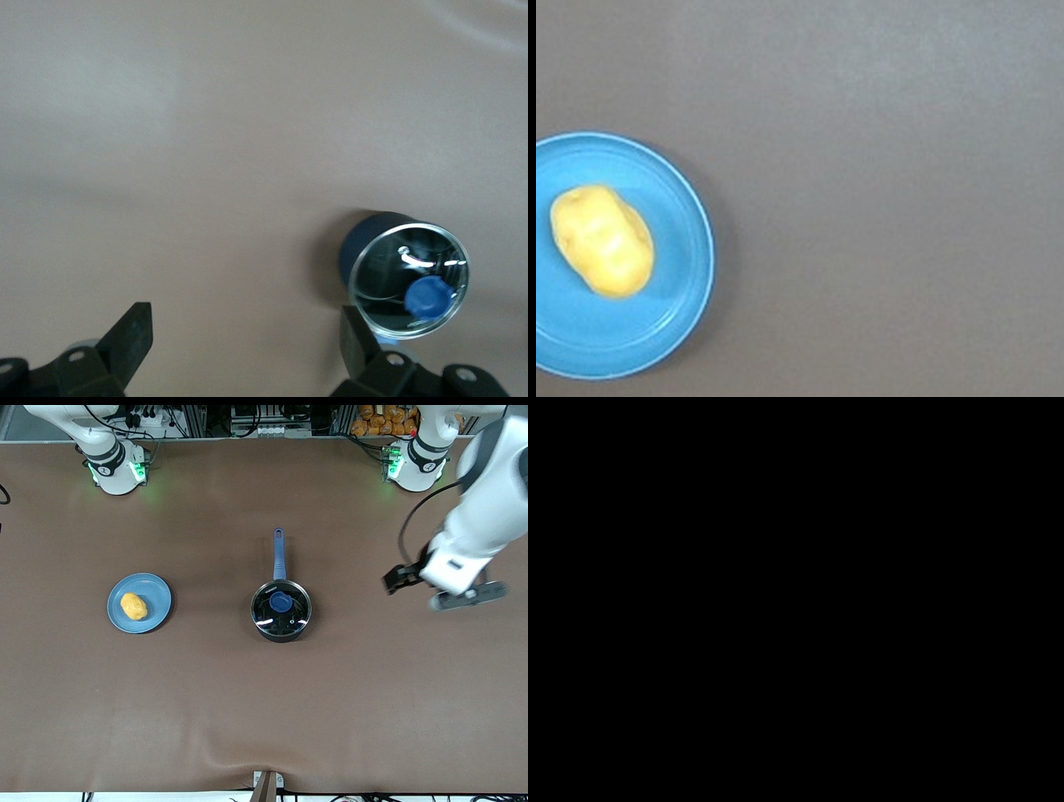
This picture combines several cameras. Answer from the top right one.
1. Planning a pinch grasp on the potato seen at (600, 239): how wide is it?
The potato seen at (600, 239) has a width of 65 mm.
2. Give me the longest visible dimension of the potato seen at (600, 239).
The estimate for the length of the potato seen at (600, 239) is 93 mm.
